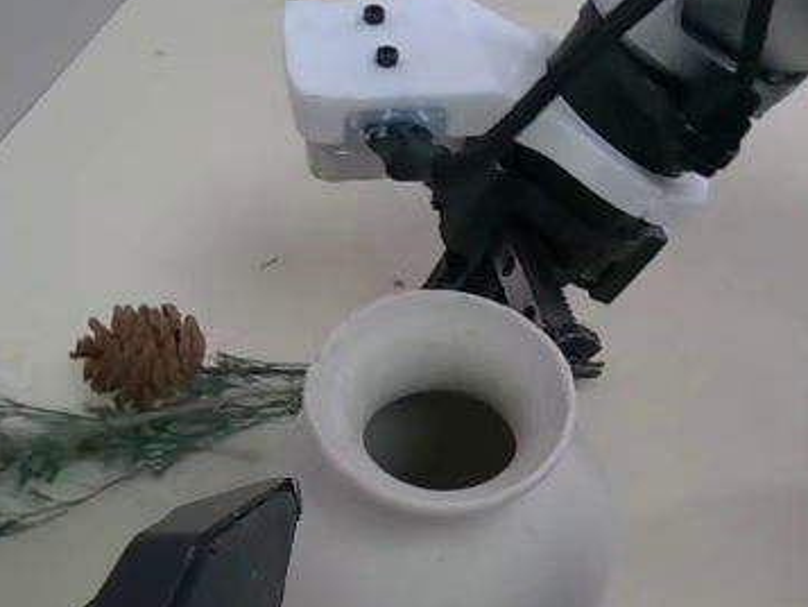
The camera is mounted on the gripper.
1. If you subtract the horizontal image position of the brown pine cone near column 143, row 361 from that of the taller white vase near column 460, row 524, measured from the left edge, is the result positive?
yes
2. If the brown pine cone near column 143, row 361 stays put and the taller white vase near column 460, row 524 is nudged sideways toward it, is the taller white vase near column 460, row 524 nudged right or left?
left
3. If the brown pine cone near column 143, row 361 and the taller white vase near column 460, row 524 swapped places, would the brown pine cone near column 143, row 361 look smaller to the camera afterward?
no
